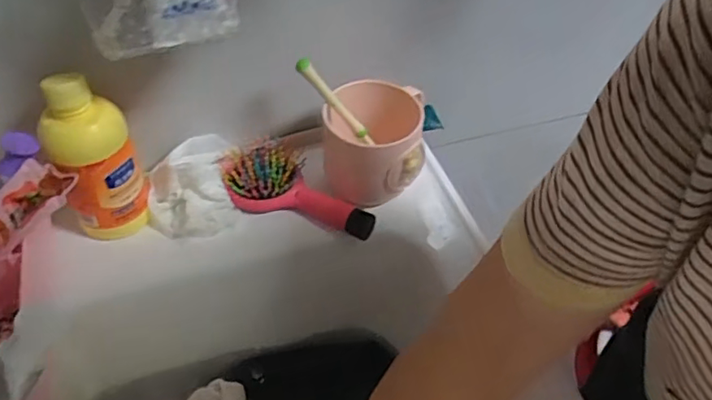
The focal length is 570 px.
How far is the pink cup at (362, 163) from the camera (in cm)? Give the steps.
Opposite edges: (370, 79), (370, 208)
Actual size ≈ 11.6 cm
Size in the image = 208 - 79 = 129 px
Depth = focal length · actual size / size in the image = 570 · 11.6 / 129 = 51.3 cm
